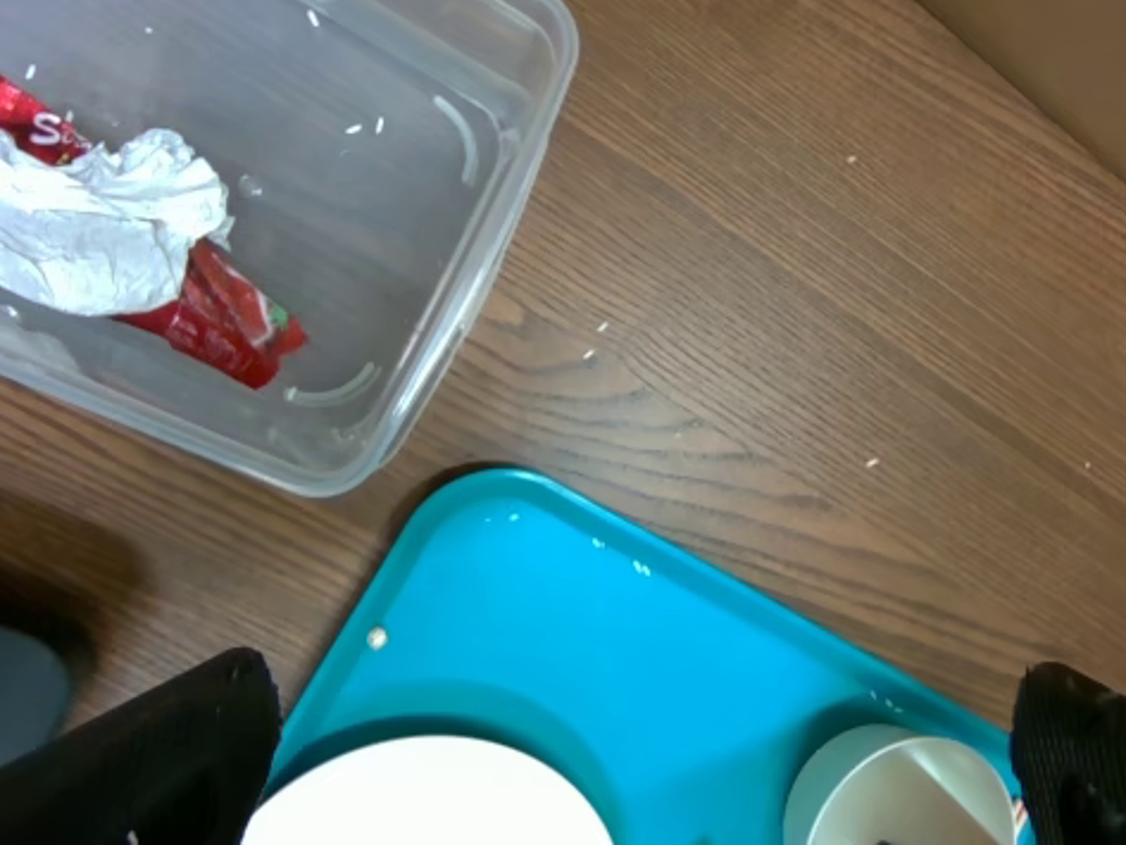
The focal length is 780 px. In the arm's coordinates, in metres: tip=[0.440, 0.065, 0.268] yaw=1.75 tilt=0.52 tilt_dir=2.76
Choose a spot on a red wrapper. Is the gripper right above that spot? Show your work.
Red wrapper: pixel (224, 324)
Spot straight below the gripper: (475, 481)
Offset right in the picture ≈ -0.097 m
Offset up in the picture ≈ 0.064 m
Picture right, in the arm's axes = (cos(yaw), sin(yaw)) = (cos(1.75), sin(1.75)) = (-0.178, 0.984)
Picture up, in the arm's axes = (-sin(yaw), cos(yaw)) = (-0.984, -0.178)
Move = offset right * picture right + offset up * picture up = -0.097 * (-0.178, 0.984) + 0.064 * (-0.984, -0.178) = (-0.046, -0.107) m
New position = tip + move = (0.440, 0.065) + (-0.046, -0.107) = (0.394, -0.042) m
Length of the move = sqrt((-0.046)^2 + (-0.107)^2) = 0.116 m
Lined up (within 0.02 m)? 0.116 >= 0.02, so no
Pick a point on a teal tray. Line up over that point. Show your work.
Teal tray: pixel (584, 651)
Spot straight below the gripper: (475, 481)
Offset right in the picture ≈ 0.052 m
Offset up in the picture ≈ -0.084 m
Picture right, in the arm's axes = (cos(yaw), sin(yaw)) = (cos(1.75), sin(1.75)) = (-0.178, 0.984)
Picture up, in the arm's axes = (-sin(yaw), cos(yaw)) = (-0.984, -0.178)
Move = offset right * picture right + offset up * picture up = 0.052 * (-0.178, 0.984) + (-0.084) * (-0.984, -0.178) = (0.073, 0.066) m
New position = tip + move = (0.440, 0.065) + (0.073, 0.066) = (0.513, 0.131) m
Length of the move = sqrt(0.073^2 + 0.066^2) = 0.098 m
Lined up already (within 0.02 m)? 0.098 >= 0.02, so no
